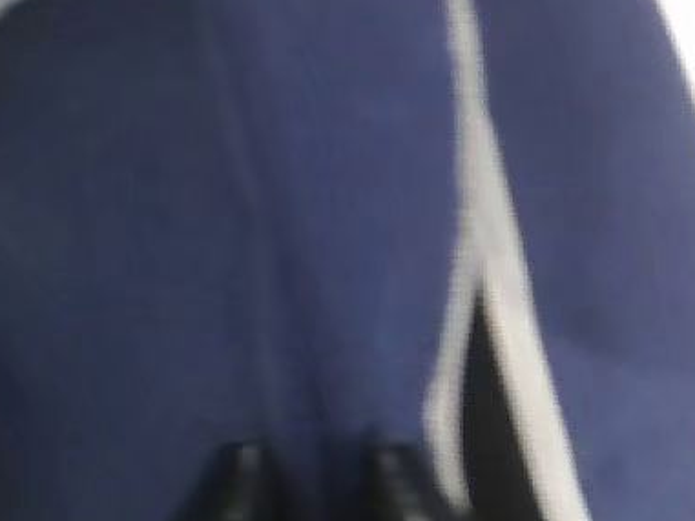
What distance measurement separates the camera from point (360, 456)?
104 millimetres

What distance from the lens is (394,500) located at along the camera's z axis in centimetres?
9.9

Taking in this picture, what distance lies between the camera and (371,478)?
0.347 feet

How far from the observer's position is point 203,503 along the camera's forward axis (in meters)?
0.097
